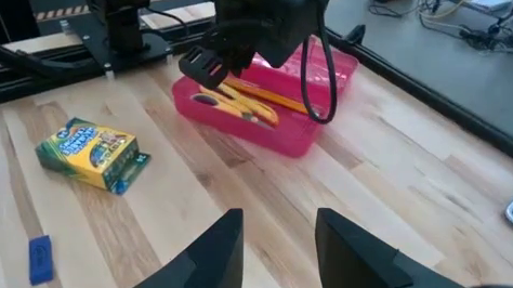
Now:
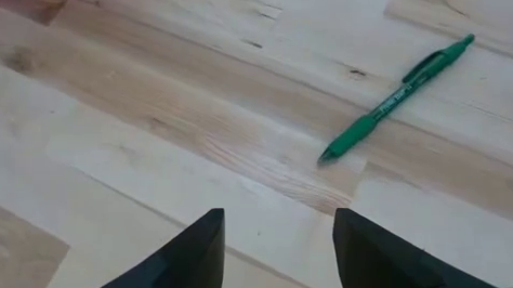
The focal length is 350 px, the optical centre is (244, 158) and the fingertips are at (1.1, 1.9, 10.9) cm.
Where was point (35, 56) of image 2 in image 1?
[214, 181]
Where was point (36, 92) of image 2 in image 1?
[204, 199]
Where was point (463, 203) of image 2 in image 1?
out of view
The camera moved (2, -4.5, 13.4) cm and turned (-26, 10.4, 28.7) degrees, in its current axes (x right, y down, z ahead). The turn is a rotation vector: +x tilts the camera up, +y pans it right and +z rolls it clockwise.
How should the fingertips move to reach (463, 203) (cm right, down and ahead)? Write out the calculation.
Match in image 1: out of view, so can't triangulate
Depth by eye: about 21.6 cm
Right of the camera: about 13.7 cm
Down from the camera: about 2.8 cm
From the fingertips = (right, down, depth) - fingertips = (13.7, 2.8, 21.6) - (1.1, 1.9, 10.9) = (12.6, 0.9, 10.7) cm
Would closing now pinch that exact spot? no
